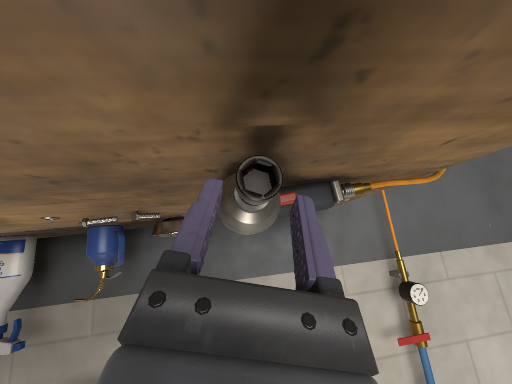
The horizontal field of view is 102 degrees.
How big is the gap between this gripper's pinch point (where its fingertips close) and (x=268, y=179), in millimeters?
26

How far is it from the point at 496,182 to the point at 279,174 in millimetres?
1250

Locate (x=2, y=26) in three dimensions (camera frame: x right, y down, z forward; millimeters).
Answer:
(-82, -54, 67)

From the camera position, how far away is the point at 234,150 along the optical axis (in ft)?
0.583

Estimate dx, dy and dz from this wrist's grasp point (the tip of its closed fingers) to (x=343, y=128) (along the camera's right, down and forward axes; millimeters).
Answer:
(67, -53, 30)

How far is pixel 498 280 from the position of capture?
2.556ft

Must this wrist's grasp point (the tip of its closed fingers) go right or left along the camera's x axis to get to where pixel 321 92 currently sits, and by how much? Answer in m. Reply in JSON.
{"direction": "right", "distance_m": 0.036}

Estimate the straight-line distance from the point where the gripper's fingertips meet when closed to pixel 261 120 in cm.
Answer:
5.1

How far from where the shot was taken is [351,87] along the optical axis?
115 mm

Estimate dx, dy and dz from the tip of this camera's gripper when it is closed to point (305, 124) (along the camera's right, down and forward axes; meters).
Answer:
(0.034, -0.052, 0.018)

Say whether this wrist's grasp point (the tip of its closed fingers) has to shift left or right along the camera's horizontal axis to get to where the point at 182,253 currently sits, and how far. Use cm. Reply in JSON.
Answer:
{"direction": "left", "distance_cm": 2.9}

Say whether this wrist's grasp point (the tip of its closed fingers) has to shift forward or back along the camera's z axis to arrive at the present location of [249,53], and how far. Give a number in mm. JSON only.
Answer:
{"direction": "back", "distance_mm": 44}

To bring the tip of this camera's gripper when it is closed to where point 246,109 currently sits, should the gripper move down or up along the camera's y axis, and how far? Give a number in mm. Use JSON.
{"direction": "up", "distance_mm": 53}

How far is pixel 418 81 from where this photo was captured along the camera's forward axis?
0.116 meters

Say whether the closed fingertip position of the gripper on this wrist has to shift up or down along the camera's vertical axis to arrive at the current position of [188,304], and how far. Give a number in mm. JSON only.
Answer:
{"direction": "down", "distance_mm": 29}

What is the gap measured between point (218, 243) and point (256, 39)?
0.673 metres

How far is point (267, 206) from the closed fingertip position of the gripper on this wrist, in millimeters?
62

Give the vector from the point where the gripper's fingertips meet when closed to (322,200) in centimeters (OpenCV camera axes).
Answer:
(9.3, 0.9, 16.4)

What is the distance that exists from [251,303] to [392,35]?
0.117 metres

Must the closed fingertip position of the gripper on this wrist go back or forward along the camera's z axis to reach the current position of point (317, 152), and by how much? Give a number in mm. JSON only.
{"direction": "forward", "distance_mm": 73}
